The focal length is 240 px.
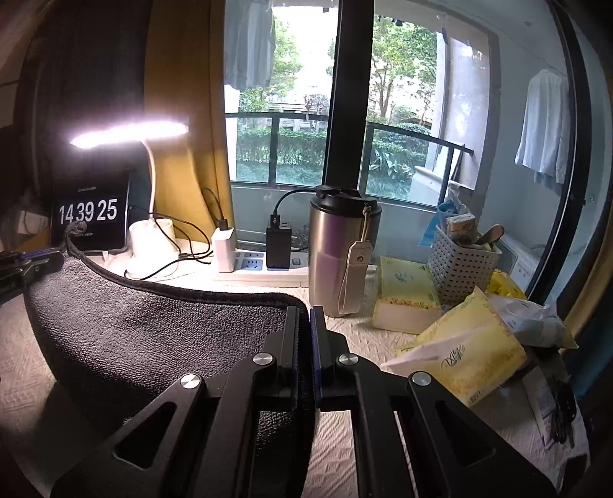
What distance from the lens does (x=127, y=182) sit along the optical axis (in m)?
0.383

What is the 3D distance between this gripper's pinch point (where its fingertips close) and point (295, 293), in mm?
234

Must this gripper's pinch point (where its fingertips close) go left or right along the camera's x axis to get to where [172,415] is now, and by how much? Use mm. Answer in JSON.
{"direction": "left", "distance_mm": 42}

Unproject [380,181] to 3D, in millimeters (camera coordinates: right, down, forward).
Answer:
(701, -636, 2017)

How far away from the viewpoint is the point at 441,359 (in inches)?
6.23

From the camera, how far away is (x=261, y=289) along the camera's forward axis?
0.359 metres

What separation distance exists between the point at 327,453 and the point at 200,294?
17.4 cm

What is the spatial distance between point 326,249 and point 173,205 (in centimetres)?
29.5

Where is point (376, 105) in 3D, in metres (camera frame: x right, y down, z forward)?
(0.678, -1.359, 1.832)

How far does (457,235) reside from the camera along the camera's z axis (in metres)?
0.290

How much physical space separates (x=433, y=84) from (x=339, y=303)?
8.483 ft

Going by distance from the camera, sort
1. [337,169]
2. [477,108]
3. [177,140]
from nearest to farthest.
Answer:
[177,140], [337,169], [477,108]

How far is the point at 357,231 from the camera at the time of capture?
0.250 m

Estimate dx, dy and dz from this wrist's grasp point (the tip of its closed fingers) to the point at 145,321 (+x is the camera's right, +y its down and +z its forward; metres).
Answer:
(-0.114, 0.014, 0.006)

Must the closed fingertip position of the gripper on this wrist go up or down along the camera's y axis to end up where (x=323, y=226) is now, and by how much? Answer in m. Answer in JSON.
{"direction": "up", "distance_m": 0.063}

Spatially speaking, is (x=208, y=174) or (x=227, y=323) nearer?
(x=227, y=323)

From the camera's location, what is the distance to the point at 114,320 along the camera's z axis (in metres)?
0.129

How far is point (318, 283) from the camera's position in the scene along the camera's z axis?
0.987 ft

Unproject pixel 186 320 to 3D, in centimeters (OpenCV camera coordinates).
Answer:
(-7.8, 4.6, 13.9)

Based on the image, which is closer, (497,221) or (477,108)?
(477,108)

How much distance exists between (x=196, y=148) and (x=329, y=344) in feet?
1.162

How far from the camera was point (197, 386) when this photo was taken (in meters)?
0.062

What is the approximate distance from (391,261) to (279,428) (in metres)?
0.322

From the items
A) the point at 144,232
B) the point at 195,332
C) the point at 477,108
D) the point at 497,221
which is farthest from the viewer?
the point at 497,221

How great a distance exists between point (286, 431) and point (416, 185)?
2378mm

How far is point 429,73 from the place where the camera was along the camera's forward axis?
1635mm

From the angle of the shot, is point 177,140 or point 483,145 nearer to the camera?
point 177,140
